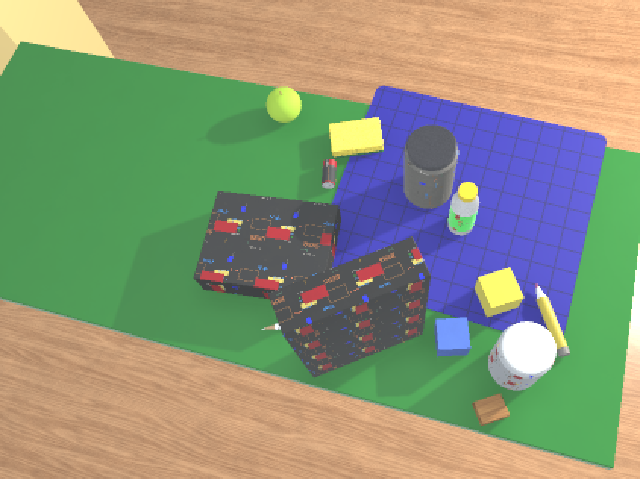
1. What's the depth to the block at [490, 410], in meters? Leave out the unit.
0.891
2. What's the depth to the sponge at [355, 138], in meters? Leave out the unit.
1.111
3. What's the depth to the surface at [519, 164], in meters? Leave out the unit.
1.078
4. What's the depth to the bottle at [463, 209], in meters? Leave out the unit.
0.953
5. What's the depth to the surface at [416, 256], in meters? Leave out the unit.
0.730
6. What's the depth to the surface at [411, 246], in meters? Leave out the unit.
0.737
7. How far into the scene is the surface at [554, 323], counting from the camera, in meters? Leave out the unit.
0.937
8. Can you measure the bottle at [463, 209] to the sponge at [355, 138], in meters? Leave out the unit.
0.268
